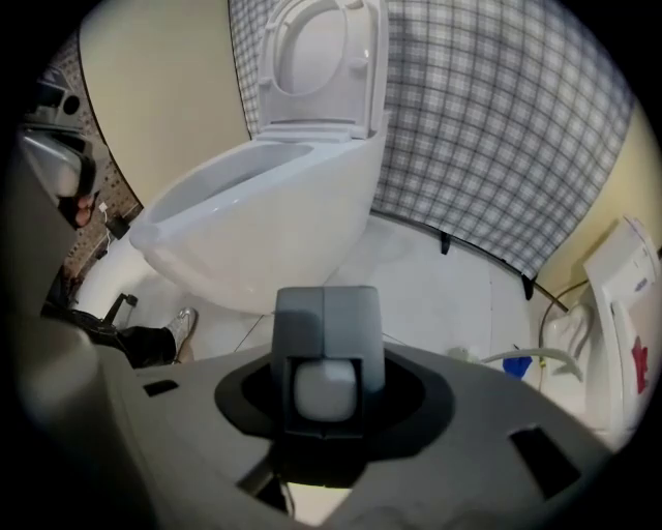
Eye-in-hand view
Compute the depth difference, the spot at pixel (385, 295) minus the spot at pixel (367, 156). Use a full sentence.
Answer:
In this image, the spot at pixel (385, 295) is behind the spot at pixel (367, 156) by roughly 20.7 centimeters.
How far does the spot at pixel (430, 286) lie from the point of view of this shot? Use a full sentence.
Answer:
The camera is separated from the spot at pixel (430, 286) by 55.1 centimeters.
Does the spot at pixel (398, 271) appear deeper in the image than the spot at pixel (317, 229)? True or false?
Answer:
true
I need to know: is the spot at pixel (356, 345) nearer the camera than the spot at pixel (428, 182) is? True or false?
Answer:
true
